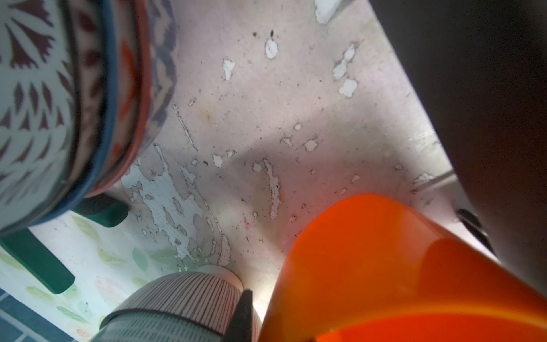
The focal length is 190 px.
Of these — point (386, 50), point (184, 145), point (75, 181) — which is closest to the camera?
point (75, 181)

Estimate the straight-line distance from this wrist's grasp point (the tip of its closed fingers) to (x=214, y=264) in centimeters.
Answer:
8.4

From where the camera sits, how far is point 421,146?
0.098 m

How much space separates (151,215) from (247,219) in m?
0.080

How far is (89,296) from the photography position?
0.757ft

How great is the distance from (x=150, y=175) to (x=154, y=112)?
9.0cm

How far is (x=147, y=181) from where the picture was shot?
13.9cm

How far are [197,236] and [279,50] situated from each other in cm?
13.1

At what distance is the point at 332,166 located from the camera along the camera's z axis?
111mm

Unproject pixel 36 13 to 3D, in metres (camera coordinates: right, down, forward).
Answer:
(-0.077, -0.055, 0.065)

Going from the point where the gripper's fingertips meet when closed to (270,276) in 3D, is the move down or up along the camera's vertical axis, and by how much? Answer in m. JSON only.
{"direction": "down", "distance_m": 0.018}

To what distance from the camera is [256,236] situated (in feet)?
0.472

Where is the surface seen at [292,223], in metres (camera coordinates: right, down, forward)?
(0.018, 0.024, 0.133)

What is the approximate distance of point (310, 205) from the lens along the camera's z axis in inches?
4.90

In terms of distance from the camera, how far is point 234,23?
9.0 cm

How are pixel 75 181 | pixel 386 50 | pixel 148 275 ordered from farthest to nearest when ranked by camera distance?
pixel 148 275 > pixel 386 50 > pixel 75 181

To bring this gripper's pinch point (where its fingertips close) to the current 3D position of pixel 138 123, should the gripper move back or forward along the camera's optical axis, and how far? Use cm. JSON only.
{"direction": "back", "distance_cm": 3.8}

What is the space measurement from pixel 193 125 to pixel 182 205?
0.058m

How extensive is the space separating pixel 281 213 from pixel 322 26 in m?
0.097

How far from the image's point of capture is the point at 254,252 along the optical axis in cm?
15.1

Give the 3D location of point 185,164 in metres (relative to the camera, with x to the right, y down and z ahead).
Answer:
(-0.054, -0.014, 0.128)

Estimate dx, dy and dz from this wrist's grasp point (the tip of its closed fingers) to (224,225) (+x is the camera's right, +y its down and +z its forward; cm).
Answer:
(-3.0, -2.4, 5.0)

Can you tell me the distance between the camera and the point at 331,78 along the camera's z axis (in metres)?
0.093

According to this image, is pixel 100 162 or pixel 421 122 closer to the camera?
pixel 100 162

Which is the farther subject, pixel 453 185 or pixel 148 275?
pixel 148 275

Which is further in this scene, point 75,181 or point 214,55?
point 214,55

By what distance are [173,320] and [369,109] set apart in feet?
0.452
